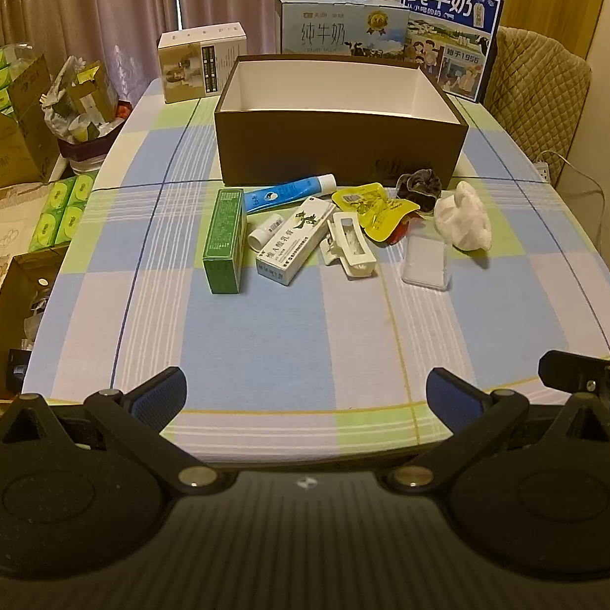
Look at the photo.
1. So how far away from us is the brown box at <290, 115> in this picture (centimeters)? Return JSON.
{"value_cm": 43.4}
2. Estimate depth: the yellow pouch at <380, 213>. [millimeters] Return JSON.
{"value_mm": 464}
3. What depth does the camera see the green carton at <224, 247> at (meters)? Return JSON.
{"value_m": 0.368}
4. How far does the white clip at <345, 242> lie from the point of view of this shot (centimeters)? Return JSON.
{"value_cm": 41.7}
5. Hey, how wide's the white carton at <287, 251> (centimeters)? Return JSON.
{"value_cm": 4.6}
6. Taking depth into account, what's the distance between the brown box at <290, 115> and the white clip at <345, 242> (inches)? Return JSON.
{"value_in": 7.0}
